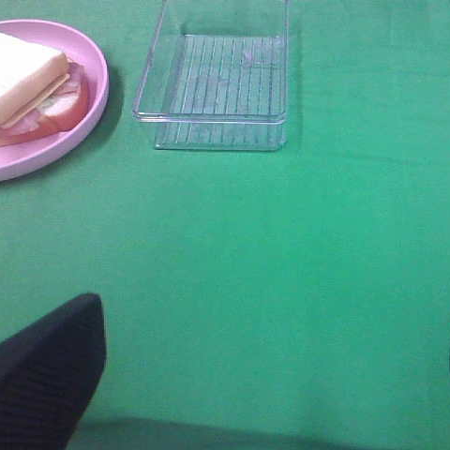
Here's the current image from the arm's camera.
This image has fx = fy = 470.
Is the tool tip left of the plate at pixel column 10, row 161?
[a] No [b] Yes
[a] No
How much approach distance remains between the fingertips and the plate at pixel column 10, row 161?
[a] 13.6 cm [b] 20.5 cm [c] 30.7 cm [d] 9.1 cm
[c] 30.7 cm
